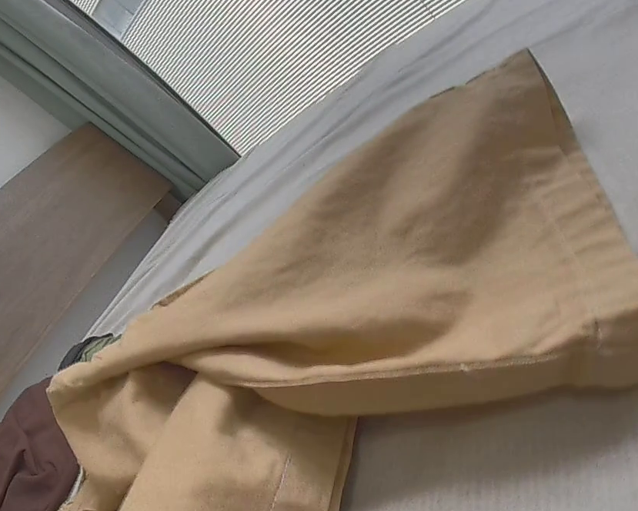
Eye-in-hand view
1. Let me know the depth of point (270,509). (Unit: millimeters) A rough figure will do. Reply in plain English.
About 114 mm from the camera.
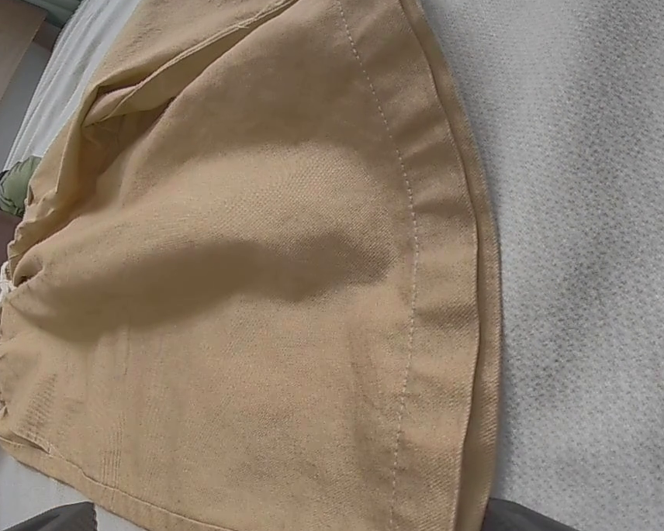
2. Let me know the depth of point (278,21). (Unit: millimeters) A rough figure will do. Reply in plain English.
About 138 mm from the camera.
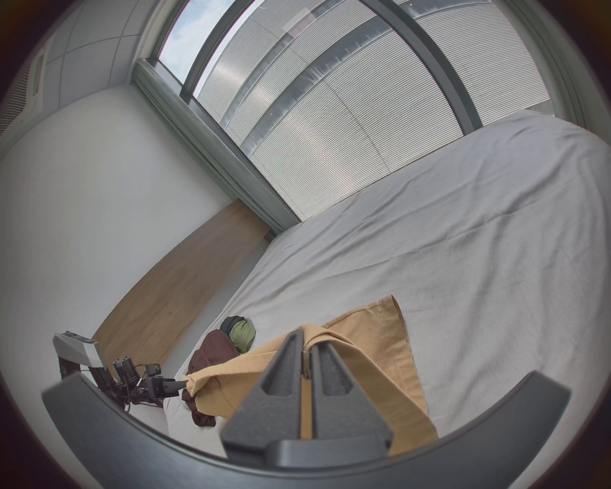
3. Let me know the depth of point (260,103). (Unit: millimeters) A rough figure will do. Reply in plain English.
About 921 mm from the camera.
